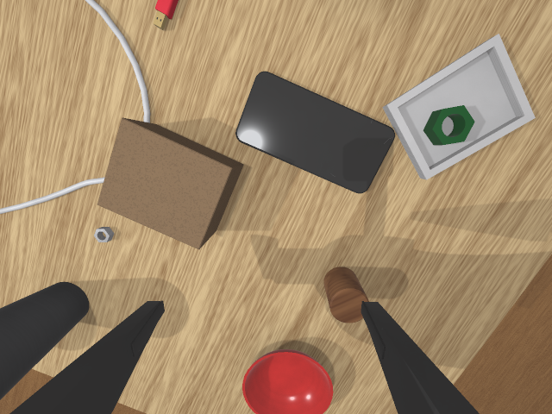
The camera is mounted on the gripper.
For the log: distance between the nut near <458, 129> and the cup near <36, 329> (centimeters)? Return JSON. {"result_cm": 45.0}
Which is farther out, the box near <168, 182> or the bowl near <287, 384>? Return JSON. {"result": "bowl"}
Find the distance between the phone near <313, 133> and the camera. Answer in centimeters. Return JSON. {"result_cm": 24.9}
